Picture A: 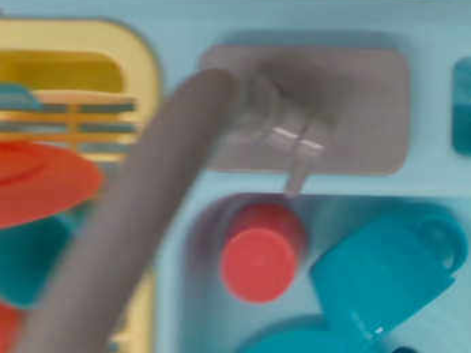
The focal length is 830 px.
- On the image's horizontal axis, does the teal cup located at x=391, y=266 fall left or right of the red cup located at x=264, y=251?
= right
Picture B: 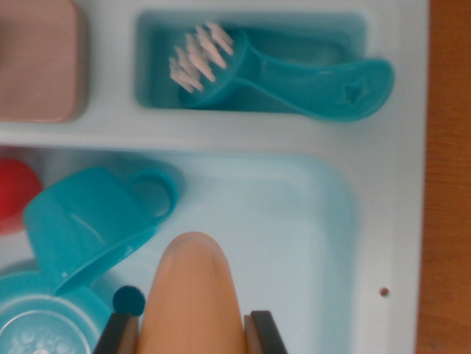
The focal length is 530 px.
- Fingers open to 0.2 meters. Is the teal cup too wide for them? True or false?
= False.
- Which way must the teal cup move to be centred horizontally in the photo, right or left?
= right
